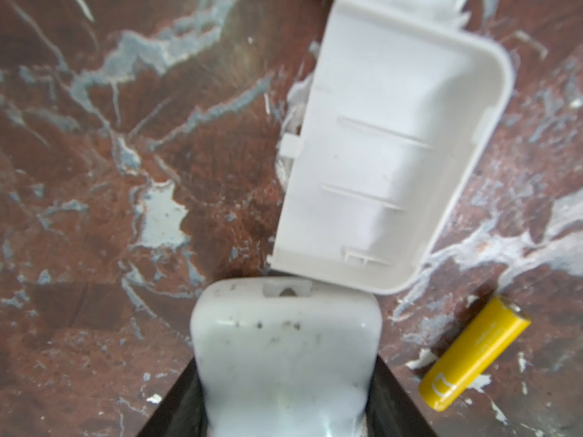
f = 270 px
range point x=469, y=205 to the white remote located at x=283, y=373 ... 2.7 inches
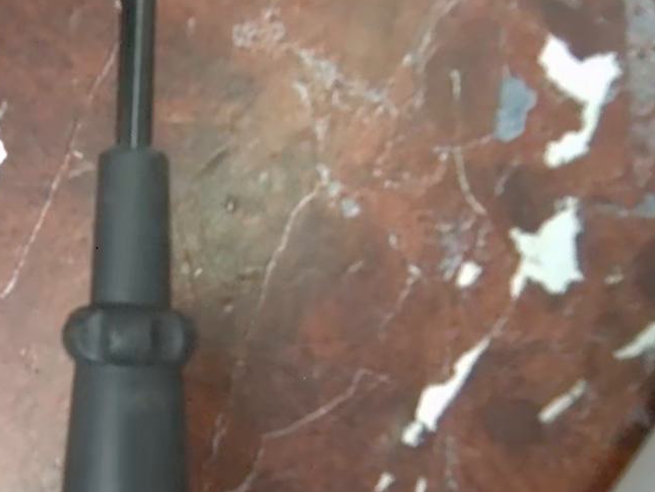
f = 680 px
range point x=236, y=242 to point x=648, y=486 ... 2.3 inches
